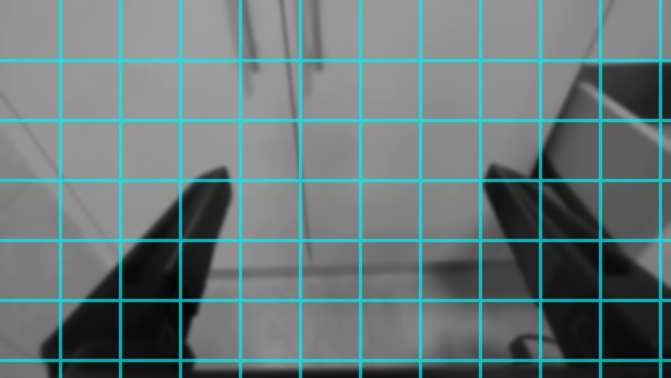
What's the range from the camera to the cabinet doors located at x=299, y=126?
Roughly 51.8 centimetres
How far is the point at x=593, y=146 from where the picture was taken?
Roughly 48.9 centimetres
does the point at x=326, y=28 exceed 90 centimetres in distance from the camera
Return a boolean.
False
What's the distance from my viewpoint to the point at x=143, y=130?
Roughly 50.4 centimetres
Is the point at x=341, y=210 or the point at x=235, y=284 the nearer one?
The point at x=341, y=210
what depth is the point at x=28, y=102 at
Roughly 46.2 centimetres
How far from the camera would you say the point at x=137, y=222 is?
Roughly 63.2 centimetres
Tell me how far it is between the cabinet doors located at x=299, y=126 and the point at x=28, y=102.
Roughly 37.1 centimetres
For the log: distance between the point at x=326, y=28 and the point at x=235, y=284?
Roughly 65.6 centimetres
